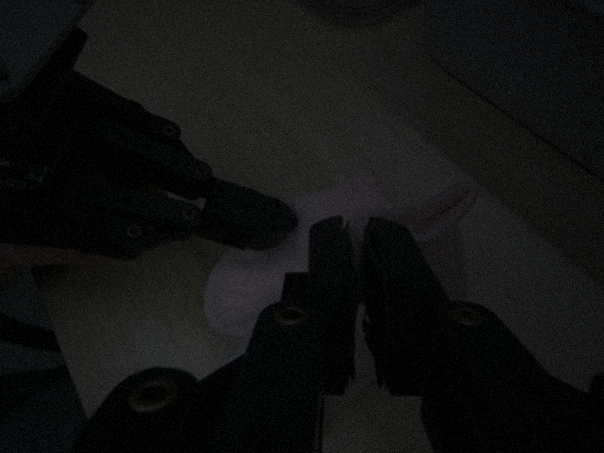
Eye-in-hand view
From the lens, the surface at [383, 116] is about 9.2 inches away.
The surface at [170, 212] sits 6.4 inches from the camera.
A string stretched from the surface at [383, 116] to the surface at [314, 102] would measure 1.7 inches.
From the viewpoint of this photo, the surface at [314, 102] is 9.8 inches away.
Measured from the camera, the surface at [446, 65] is 9.1 inches away.
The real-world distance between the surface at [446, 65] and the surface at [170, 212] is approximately 6.9 inches.
